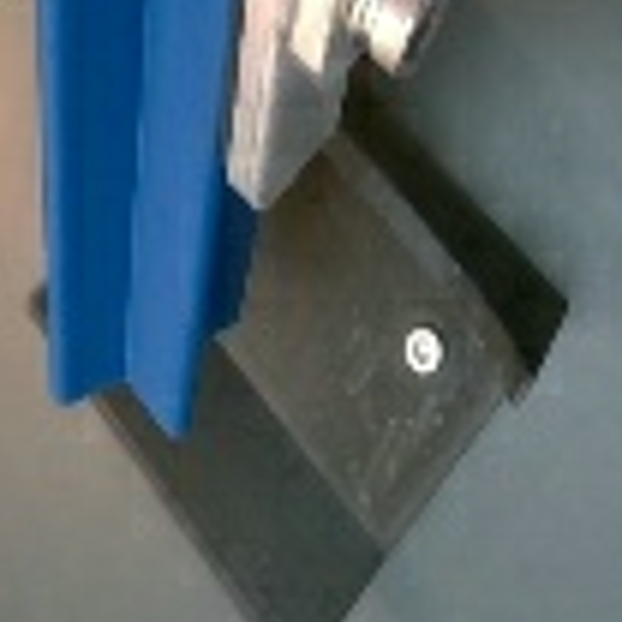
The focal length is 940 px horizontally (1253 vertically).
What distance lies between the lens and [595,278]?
275mm

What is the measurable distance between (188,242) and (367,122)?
0.416ft

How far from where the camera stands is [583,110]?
27.0 cm

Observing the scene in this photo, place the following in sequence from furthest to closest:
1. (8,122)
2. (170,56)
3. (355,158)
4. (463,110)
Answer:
1. (8,122)
2. (463,110)
3. (355,158)
4. (170,56)

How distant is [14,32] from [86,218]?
0.687 ft

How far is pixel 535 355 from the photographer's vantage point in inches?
8.60

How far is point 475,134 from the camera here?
0.280m

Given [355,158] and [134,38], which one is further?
[355,158]

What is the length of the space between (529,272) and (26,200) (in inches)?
6.85

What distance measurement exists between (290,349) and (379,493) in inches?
1.63

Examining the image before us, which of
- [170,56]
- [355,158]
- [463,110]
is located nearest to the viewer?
[170,56]

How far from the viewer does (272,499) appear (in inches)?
11.49

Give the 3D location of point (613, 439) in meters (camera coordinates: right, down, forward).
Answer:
(0.080, 0.025, 0.278)

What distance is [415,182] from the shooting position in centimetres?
25.0

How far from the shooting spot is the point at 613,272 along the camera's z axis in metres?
0.273

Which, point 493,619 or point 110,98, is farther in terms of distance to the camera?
point 493,619

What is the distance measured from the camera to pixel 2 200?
335 millimetres

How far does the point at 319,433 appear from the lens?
298 mm

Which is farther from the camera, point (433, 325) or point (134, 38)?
point (433, 325)

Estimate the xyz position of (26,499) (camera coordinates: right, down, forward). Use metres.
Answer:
(-0.107, 0.054, 0.348)

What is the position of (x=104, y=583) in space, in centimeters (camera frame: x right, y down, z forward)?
(-7.5, 7.5, 34.0)

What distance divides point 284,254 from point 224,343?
0.031 m

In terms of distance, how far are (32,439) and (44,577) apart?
0.131ft
